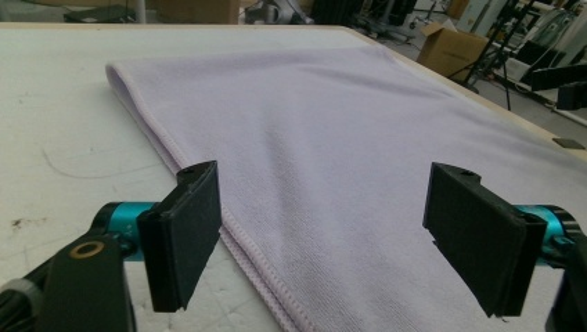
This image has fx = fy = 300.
- What margin of depth does the spot at pixel column 467, row 13 have over the spot at pixel column 428, row 47? (in millimetres)
- roughly 896 millimetres
- Find out if the towel at column 332, row 139 is farther than 500 millimetres from the camera
- no
- If I'm looking through this camera, how far away is the spot at pixel column 442, row 62? (in millimetres)
- roughly 2519 millimetres
- From where this photo was taken, how far away is the spot at pixel column 33, row 39? (in millimetres)
- roughly 272 millimetres
- How far away from the viewer does the spot at pixel column 130, row 104 sit? (in millimetres)
- roughly 224 millimetres
- Compute the depth of the spot at pixel column 463, row 100 in camera coordinates. (in millimetres)
- roughly 407 millimetres
